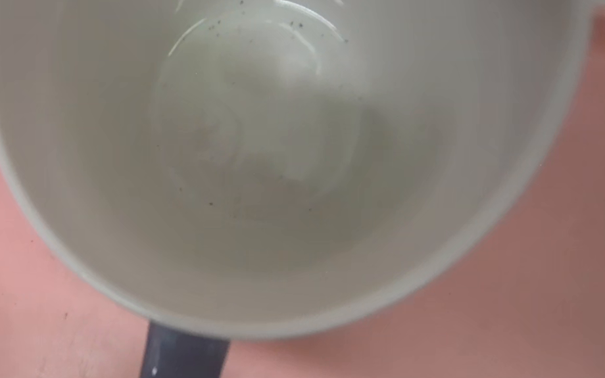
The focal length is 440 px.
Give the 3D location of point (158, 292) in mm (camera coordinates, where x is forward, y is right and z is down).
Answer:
(68, -23, 16)

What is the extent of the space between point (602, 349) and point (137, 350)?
14.3cm

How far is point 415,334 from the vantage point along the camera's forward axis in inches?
6.17

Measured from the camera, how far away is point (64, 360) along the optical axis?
144mm

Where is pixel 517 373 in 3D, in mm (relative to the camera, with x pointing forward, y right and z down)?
(160, 62, 53)

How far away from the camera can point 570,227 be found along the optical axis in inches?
6.33

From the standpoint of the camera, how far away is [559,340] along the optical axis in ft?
0.53

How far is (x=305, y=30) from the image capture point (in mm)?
142

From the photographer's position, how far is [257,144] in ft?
0.47

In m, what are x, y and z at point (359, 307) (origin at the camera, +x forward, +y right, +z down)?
(0.068, 0.007, 0.016)

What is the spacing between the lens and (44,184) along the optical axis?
0.229 ft

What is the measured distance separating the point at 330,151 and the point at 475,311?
0.211 ft

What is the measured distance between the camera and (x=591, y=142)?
0.528ft

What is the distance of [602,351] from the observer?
0.16 m
